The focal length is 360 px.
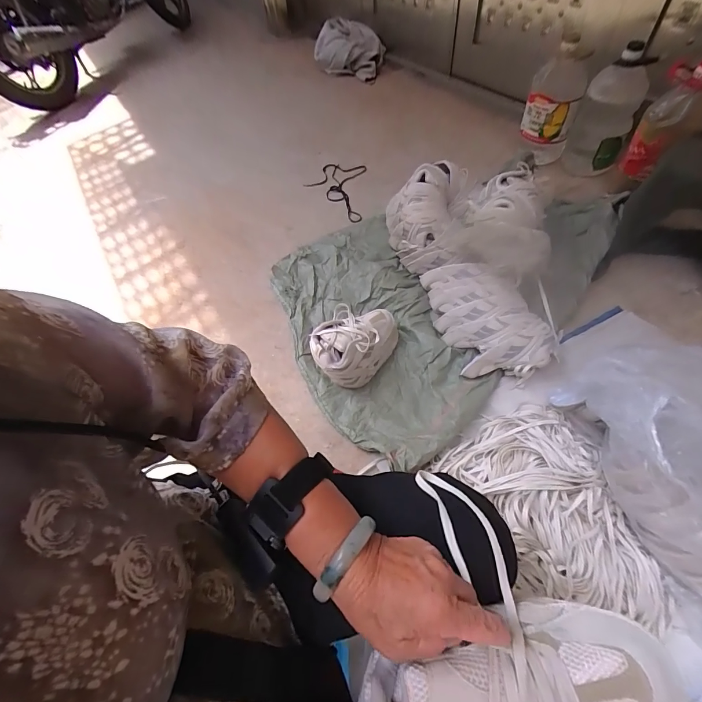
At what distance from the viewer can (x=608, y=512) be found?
64.4cm

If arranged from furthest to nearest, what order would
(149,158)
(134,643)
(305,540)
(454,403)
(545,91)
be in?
1. (149,158)
2. (545,91)
3. (454,403)
4. (305,540)
5. (134,643)

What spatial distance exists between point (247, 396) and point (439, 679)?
242 mm

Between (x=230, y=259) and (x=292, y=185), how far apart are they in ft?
1.494

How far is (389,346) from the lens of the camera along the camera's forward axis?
0.920m

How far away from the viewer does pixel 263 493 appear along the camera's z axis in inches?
10.56

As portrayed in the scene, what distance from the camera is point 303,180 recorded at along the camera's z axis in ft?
4.943

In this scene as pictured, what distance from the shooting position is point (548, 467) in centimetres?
65.9

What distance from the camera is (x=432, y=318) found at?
0.957 meters

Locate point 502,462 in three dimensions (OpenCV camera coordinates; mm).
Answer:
(290, 214, 693)

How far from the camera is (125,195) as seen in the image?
1610 mm

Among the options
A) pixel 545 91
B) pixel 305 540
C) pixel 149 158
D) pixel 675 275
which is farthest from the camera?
pixel 149 158

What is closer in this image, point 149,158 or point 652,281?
point 652,281

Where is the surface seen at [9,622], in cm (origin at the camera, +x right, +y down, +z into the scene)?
(-13.3, 10.6, 14.1)

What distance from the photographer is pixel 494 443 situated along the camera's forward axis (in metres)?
0.732

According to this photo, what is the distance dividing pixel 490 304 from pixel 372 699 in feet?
2.449

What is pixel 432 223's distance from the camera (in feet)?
3.132

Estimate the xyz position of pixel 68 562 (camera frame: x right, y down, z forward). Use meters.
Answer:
(-0.131, 0.097, 0.167)

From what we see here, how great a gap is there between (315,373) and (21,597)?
2.539ft

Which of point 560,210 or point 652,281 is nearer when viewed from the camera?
point 652,281

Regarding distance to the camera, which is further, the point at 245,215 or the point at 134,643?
the point at 245,215

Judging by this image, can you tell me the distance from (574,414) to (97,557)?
82.8cm

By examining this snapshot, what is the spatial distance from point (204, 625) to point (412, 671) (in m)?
0.149
